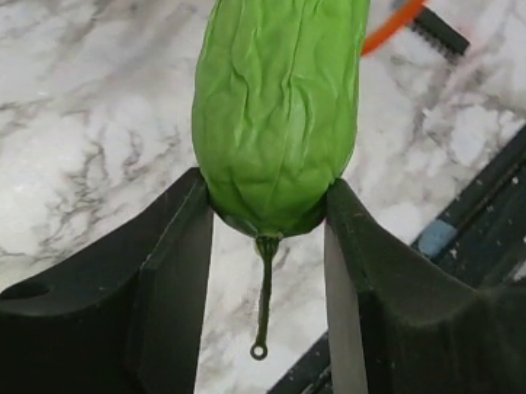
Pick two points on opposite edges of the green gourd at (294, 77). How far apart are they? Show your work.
Physical size ≈ 4.0 cm
Opposite edges: (198, 65), (358, 85)
Size in the image = sqrt((358 - 198)^2 + (85 - 65)^2) = 161 px
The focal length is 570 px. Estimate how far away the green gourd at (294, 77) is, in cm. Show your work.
Depth = focal length * physical size / size in the image = 570 * 4.0 / 161 = 14.2 cm
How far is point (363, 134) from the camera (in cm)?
46.9
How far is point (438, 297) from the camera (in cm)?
7.3
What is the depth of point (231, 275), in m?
0.431
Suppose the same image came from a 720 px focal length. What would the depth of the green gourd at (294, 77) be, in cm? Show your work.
Depth = focal length * physical size / size in the image = 720 * 4.0 / 161 = 17.9 cm
